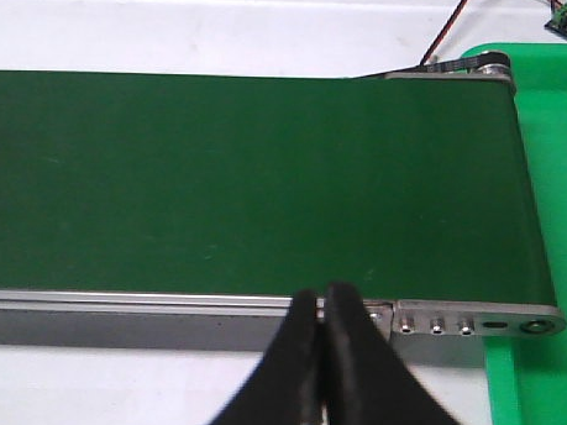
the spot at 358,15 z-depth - 50.4 cm
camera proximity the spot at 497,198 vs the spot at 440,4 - the spot at 497,198
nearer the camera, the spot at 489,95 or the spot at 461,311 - the spot at 461,311
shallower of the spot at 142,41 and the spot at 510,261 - the spot at 510,261
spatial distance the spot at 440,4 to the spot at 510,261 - 29.5 cm
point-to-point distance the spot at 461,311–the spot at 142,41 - 34.3 cm
